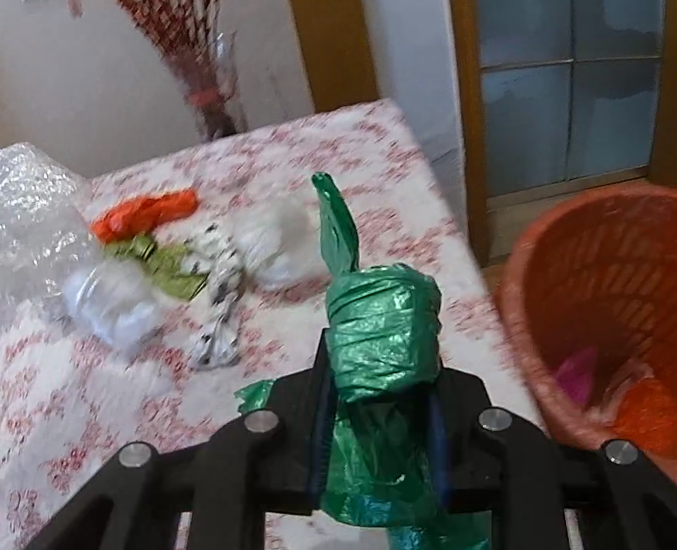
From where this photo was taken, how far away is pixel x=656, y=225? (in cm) 31.1 centimeters
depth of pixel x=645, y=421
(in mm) 338 millimeters
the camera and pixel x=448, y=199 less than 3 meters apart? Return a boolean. true
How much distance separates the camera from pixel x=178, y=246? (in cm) 35.9 centimeters
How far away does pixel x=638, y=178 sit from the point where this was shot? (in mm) 1438 millimeters
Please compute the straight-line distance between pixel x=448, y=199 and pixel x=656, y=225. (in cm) 85.1 centimeters
